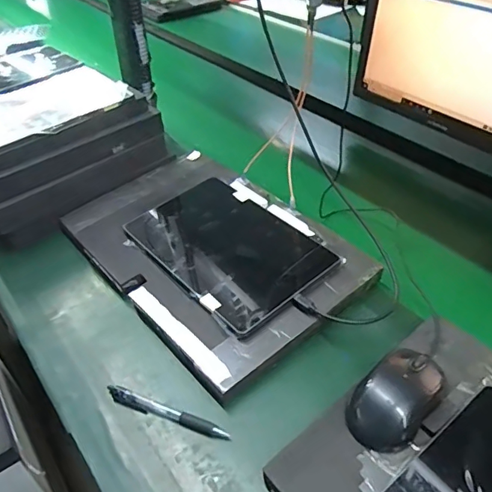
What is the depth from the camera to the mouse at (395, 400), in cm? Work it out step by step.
Edge pixels: (427, 355), (363, 447)
Actual size across the line of sight ≈ 10.7 cm
Apparent size = √((427 − 363)² + (447 − 355)²) = 112 px
Focal length ≈ 460 px
Depth = focal length × actual size / apparent size = 460 × 10.7 / 112 = 43.9 cm
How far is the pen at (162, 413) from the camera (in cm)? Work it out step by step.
Edge pixels: (108, 391), (229, 437)
Actual size across the line of sight ≈ 13.6 cm
Apparent size = √((229 − 108)² + (437 − 391)²) = 129 px
Depth = focal length × actual size / apparent size = 460 × 13.6 / 129 = 48.5 cm
